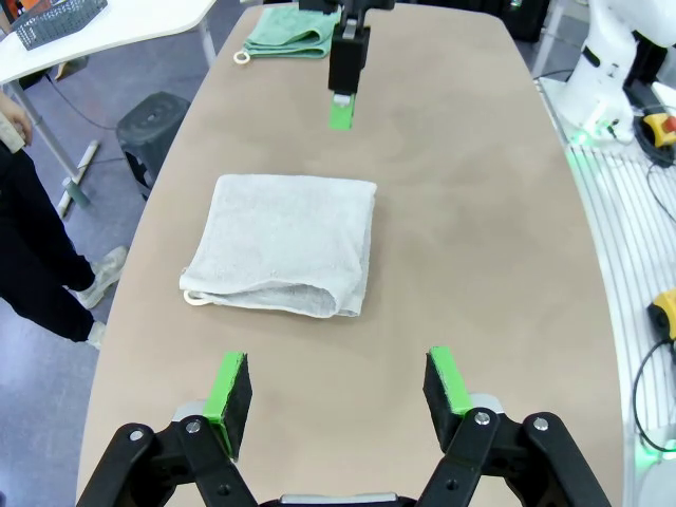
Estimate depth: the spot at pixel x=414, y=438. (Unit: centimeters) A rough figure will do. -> ~33 cm
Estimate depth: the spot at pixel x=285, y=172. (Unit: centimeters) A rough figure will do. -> ~48 cm
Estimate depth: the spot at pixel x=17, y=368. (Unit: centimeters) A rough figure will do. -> ~118 cm
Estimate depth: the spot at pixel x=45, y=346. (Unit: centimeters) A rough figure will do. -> ~123 cm
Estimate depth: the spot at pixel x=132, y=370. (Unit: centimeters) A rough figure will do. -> ~36 cm
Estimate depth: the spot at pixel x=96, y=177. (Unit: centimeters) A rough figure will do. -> ~166 cm
